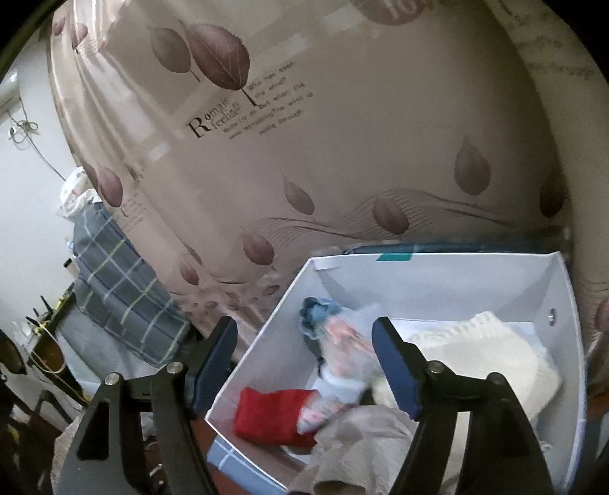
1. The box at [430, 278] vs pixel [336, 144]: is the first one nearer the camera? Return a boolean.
True
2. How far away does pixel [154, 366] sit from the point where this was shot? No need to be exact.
84 cm.
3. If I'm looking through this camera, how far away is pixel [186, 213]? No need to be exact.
45 cm.
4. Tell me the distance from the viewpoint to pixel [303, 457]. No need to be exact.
19 cm.
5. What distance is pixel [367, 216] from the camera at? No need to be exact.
39 cm.
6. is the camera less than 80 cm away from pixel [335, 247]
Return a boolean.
True
